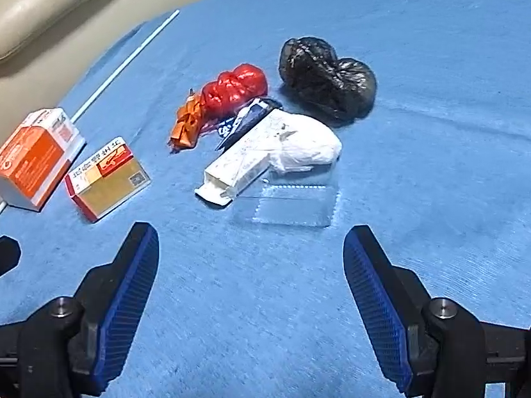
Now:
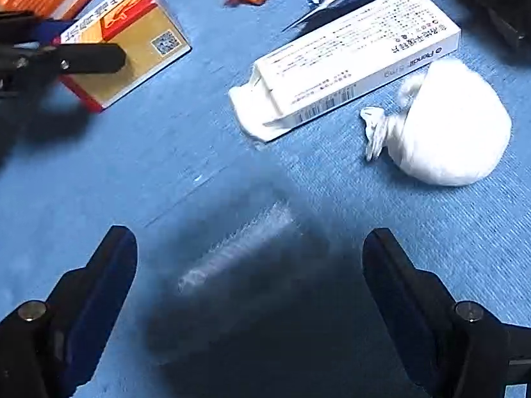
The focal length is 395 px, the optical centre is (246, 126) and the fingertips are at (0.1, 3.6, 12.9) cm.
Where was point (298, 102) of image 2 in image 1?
[235, 178]
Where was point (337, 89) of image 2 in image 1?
[252, 166]
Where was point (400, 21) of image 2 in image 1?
[273, 127]
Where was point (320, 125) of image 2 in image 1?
[250, 188]
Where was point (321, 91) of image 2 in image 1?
[245, 170]
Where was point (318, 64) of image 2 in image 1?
[239, 159]
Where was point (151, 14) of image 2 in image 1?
[130, 160]
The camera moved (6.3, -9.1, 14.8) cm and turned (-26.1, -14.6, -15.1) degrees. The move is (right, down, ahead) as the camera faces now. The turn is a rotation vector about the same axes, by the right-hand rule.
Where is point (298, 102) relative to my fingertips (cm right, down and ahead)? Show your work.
In image 1: (235, 178)
Lens distortion: small
With the camera's turn undone = (235, 178) rotated by (26.1, 14.6, 15.1) degrees = (351, 2)
Disparity in y = 2 − 102 = -100 px
Pixels from centre = 2 − 126 = -124 px
Depth = (focal length × move down − pixels from centre × move ahead) / disparity = (395 × (-9.1) − (-124) × 14.8) / (-100) = (-3594.5 − (-1835.2)) / (-100) = -1759.3 / (-100) = 17.6 cm
Right of the camera = (x − centre x) × depth / focal length = (298 − 246) × 17.6 / 395 = 2.3 cm
Down from the camera = (y − centre y) × depth / focal length = (102 − 126) × 17.6 / 395 = -1.1 cm
Offset = (right, down, depth) − fingertips = (2.3, -1.1, 17.6) − (0.1, 3.6, 12.9) = (2.2, -4.7, 4.7) cm
Between the fingers? no
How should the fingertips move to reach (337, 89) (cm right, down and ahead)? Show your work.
In image 1: (252, 166)
Lens distortion: small
With the camera's turn undone = (252, 166) rotated by (26.1, 14.6, 15.1) degrees = (373, -6)
Disparity in y = -6 − 89 = -95 px
Pixels from centre = -6 − 126 = -132 px
Depth = (focal length × move down − pixels from centre × move ahead) / disparity = (395 × (-9.1) − (-132) × 14.8) / (-95) = (-3594.5 − (-1953.6)) / (-95) = -1640.9 / (-95) = 17.3 cm
Right of the camera = (x − centre x) × depth / focal length = (337 − 246) × 17.3 / 395 = 4.0 cm
Down from the camera = (y − centre y) × depth / focal length = (89 − 126) × 17.3 / 395 = -1.6 cm
Offset = (right, down, depth) − fingertips = (4.0, -1.6, 17.3) − (0.1, 3.6, 12.9) = (3.9, -5.2, 4.4) cm
Between the fingers? no
